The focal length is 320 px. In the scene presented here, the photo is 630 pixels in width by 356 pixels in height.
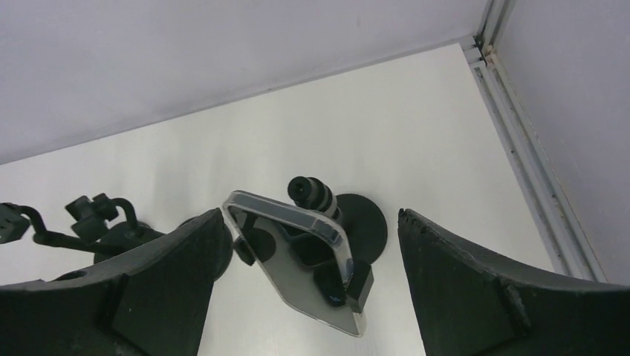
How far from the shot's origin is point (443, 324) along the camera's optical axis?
9.9cm

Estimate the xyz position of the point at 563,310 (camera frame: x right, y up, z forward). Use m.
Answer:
(0.040, -0.021, 0.051)

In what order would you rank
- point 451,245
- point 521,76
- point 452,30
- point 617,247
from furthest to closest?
point 452,30 → point 521,76 → point 617,247 → point 451,245

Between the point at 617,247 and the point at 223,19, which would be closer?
the point at 617,247

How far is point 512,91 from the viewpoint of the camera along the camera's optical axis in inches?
20.24

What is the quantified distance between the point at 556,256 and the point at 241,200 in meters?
0.444

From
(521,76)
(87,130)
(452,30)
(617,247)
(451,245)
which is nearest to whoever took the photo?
(451,245)

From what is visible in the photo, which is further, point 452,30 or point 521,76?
point 452,30

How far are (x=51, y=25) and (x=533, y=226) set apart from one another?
70.2cm

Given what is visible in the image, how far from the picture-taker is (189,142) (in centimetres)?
60.1

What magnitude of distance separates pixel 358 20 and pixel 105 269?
511 millimetres

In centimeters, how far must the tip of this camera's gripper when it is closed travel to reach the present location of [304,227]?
0.7

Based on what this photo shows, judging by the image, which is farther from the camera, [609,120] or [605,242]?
[605,242]

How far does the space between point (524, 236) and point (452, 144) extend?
159 mm

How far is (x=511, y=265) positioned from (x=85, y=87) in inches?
26.05

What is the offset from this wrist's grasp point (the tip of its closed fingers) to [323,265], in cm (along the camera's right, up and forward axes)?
(0.7, -3.2, 3.0)

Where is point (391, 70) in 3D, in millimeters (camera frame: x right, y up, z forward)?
(136, 190, 556)

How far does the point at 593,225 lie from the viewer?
0.409m

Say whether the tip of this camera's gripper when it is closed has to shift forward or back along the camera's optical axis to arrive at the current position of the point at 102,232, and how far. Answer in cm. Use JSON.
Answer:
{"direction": "forward", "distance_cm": 16.2}

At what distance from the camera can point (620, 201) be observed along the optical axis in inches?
14.08

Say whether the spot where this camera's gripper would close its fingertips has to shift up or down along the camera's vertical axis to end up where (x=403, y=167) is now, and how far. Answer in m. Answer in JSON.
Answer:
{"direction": "up", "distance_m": 0.034}

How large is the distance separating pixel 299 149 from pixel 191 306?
44.2cm

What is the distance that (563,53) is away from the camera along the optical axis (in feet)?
1.270

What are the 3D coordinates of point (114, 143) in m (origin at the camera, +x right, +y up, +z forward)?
(-0.402, 0.072, 0.644)

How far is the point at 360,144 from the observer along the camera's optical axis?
51.8 centimetres

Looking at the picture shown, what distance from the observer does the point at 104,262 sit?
8.7 cm

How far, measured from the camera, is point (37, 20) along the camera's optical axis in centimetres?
42.7
